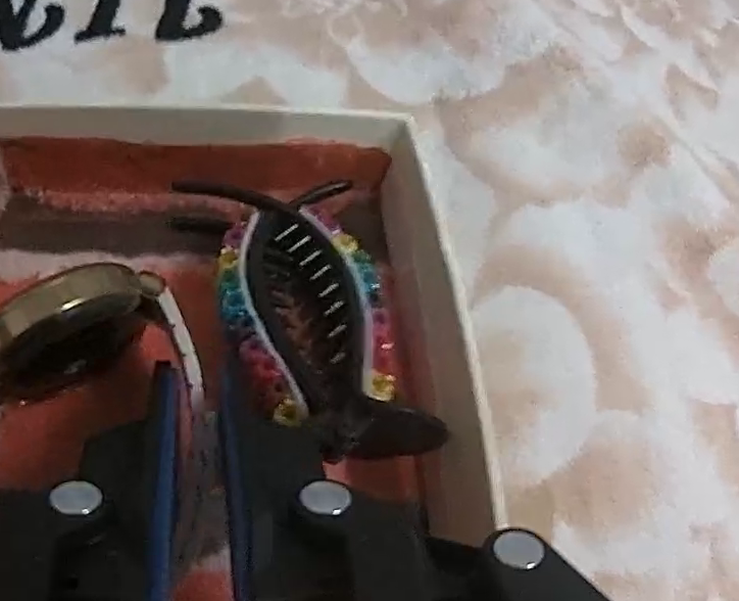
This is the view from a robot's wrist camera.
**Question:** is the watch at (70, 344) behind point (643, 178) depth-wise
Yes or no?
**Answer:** no

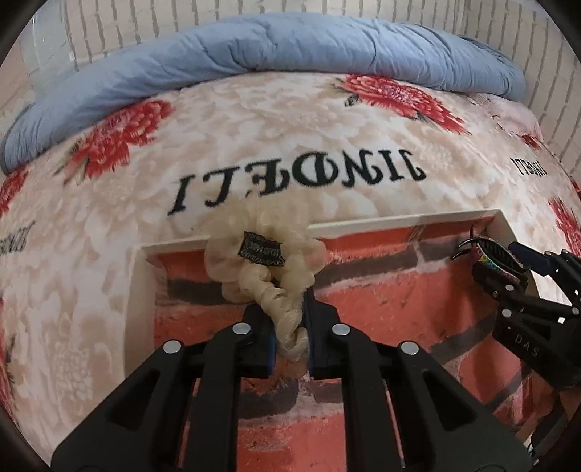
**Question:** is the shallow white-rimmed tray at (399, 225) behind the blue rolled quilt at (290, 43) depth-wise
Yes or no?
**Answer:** no

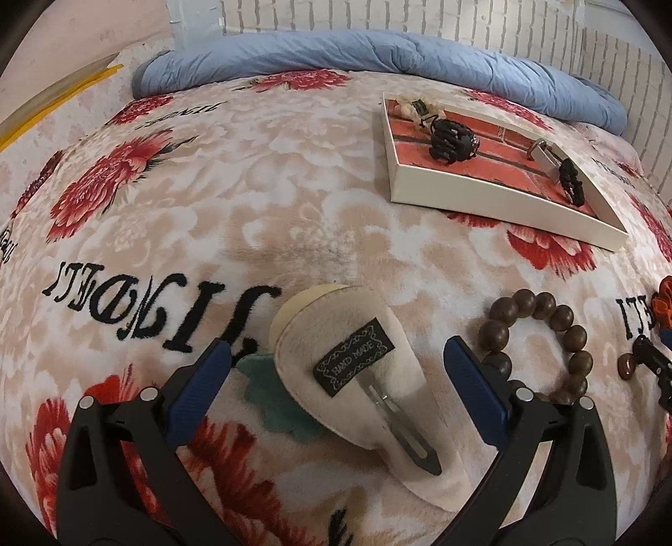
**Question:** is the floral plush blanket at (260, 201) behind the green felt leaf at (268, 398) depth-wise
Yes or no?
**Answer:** yes

